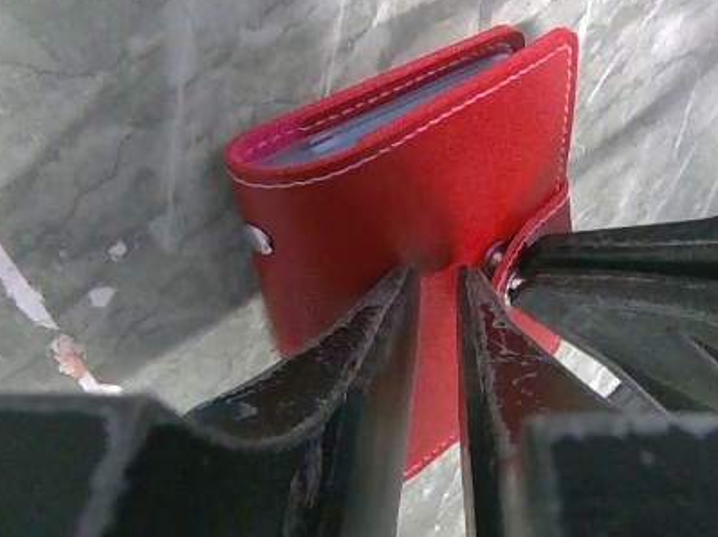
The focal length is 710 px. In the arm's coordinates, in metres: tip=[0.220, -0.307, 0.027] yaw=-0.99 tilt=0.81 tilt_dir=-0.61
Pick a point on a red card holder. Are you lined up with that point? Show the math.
Red card holder: pixel (460, 177)
Going straight down, the gripper lands at: (393, 233)
Offset right in the picture ≈ 0.004 m
Offset up in the picture ≈ 0.022 m
Picture right, in the arm's axes = (cos(yaw), sin(yaw)) = (cos(-0.99), sin(-0.99)) = (0.549, -0.836)
Picture up, in the arm's axes = (-sin(yaw), cos(yaw)) = (0.836, 0.549)
Move = offset right × picture right + offset up × picture up = 0.004 × (0.549, -0.836) + 0.022 × (0.836, 0.549) = (0.021, 0.009) m
New position = tip + move = (0.220, -0.307) + (0.021, 0.009) = (0.241, -0.298) m
Length of the move = √(0.021² + 0.009²) = 0.023 m
Lined up (within 0.02 m)? 0.023 ≥ 0.02, so no
